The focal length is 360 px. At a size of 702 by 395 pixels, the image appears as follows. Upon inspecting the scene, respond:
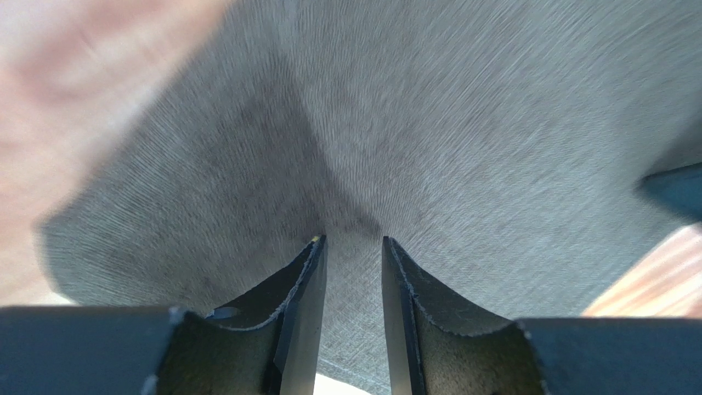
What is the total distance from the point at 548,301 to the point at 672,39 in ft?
0.46

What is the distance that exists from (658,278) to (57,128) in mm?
323

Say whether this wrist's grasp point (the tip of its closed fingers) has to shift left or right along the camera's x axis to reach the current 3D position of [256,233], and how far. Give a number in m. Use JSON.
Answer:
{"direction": "left", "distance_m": 0.040}

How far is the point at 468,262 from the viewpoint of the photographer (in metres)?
0.18

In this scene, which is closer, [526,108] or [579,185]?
[526,108]

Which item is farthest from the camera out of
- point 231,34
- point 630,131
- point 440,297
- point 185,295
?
point 630,131

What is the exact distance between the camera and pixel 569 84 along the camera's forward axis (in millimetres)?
155

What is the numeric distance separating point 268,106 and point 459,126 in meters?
0.08

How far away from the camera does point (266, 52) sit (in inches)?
4.88

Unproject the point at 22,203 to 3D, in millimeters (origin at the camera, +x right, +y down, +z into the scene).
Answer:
(-119, 1, 126)

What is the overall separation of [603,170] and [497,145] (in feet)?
0.21

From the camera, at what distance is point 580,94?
0.16 meters

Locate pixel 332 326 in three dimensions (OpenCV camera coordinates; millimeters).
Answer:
(-12, 61, 173)

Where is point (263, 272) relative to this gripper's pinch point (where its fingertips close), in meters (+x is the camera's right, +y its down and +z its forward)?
(-0.040, 0.012, 0.006)

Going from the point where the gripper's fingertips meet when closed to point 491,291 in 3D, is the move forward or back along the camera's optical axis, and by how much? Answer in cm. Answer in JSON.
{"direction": "forward", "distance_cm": 3.9}

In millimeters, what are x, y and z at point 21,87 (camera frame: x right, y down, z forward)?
(-108, -36, 113)

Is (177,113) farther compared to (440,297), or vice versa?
(177,113)

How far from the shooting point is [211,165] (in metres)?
0.13

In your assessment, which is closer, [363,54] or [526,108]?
[363,54]

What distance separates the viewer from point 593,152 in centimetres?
17.1

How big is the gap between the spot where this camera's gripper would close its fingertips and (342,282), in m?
0.03

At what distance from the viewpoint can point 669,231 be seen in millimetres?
209

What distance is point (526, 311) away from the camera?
0.20 meters

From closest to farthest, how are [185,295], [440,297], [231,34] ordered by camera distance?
[440,297] → [231,34] → [185,295]

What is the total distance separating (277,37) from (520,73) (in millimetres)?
99

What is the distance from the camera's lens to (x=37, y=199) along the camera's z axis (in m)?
0.13

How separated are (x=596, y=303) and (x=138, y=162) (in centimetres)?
25.8
